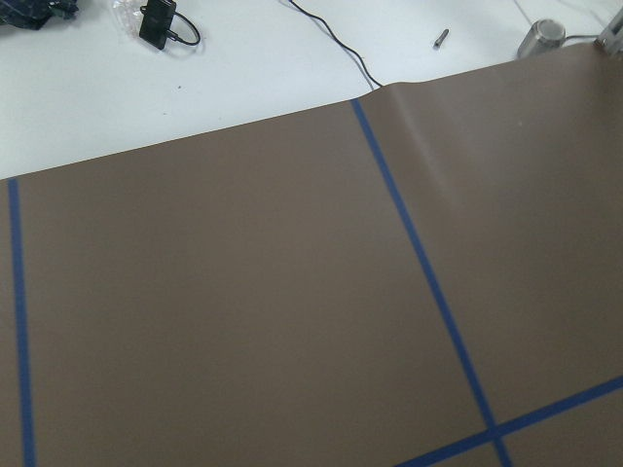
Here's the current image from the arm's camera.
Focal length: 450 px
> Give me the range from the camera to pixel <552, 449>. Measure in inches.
16.6
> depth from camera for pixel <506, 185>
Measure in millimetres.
532
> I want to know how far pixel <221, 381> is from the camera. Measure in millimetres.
426
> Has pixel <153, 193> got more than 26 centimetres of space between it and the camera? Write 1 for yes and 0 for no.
1
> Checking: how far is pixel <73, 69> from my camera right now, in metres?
0.684
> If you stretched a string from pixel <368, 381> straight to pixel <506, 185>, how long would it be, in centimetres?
28.2
